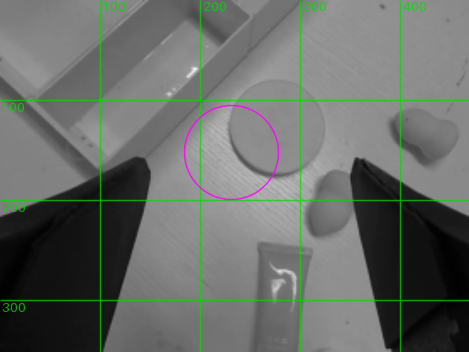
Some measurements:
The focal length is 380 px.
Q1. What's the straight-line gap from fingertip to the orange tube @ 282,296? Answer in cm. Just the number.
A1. 20.7

